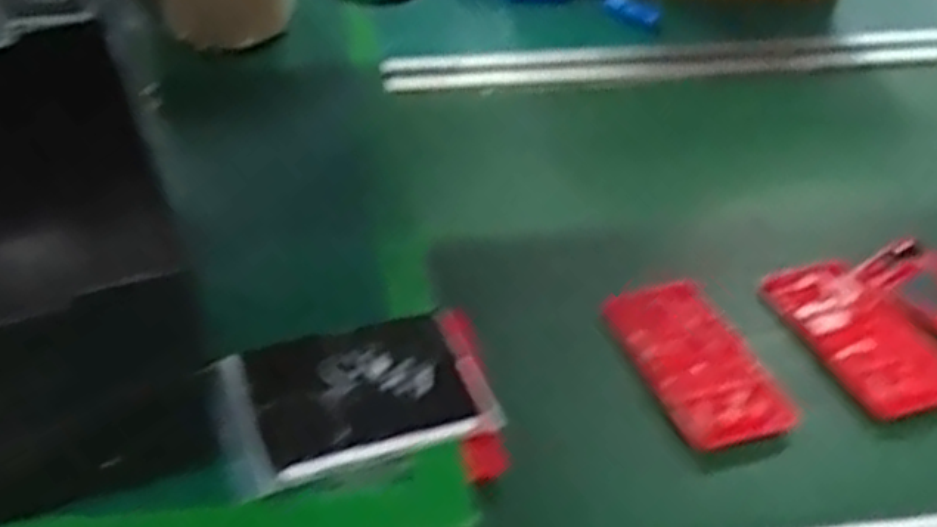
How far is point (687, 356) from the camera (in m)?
0.592
